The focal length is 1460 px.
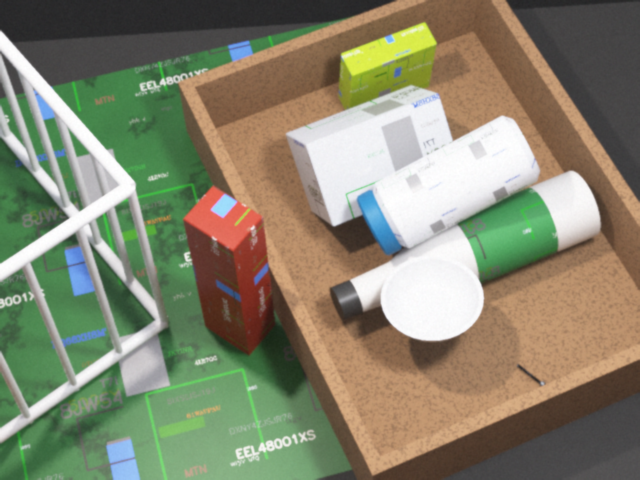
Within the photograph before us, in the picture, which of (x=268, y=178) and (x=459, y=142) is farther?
(x=268, y=178)

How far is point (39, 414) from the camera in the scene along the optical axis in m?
1.194

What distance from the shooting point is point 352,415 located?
3.655 feet

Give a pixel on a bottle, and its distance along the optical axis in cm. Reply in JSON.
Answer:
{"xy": [492, 239], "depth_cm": 120.6}

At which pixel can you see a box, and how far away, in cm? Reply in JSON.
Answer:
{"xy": [365, 148], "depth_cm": 122.1}

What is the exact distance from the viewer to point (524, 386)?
1201 millimetres

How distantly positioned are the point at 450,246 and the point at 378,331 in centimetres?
9.7

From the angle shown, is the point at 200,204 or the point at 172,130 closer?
the point at 200,204

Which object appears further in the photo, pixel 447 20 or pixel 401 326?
pixel 447 20

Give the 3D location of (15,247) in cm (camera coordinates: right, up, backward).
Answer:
(-26.7, -0.7, -128.4)

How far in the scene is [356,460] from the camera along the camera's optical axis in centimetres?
113.5

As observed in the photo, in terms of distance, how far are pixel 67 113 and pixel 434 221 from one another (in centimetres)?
30.5

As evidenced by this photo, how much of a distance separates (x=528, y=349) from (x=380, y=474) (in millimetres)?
197

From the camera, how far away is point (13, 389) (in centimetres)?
114.0

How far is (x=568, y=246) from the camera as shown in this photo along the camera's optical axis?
1.240 m

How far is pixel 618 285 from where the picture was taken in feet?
4.088

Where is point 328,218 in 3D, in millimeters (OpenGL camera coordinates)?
(7, 18, -1233)

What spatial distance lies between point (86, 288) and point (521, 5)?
4.860 feet

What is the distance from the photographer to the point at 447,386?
1203mm
